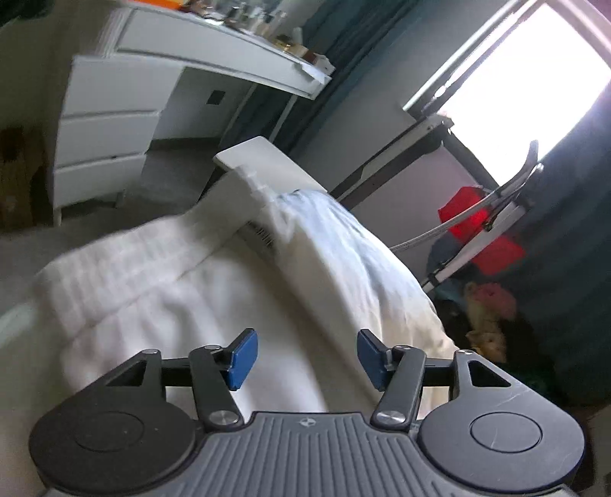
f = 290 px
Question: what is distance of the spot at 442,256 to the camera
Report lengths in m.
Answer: approximately 0.986 m

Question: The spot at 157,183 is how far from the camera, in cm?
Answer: approximately 118.5 cm

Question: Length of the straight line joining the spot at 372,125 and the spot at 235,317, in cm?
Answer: approximately 154.3 cm

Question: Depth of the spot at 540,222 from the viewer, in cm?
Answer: approximately 107.9 cm

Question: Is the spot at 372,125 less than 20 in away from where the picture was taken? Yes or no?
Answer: no

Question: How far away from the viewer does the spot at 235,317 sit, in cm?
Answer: approximately 23.4 cm

